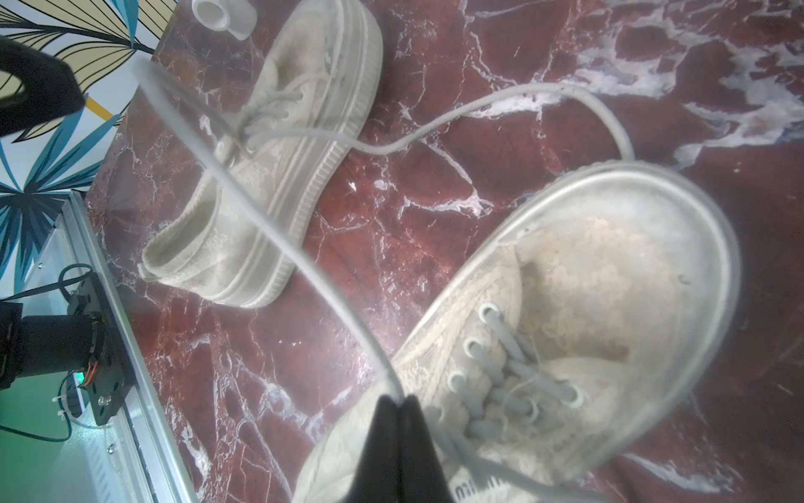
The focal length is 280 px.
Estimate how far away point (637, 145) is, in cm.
15.1
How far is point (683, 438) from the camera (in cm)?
12.8
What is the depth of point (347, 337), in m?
0.212
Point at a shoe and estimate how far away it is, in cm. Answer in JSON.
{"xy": [570, 332], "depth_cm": 12.5}
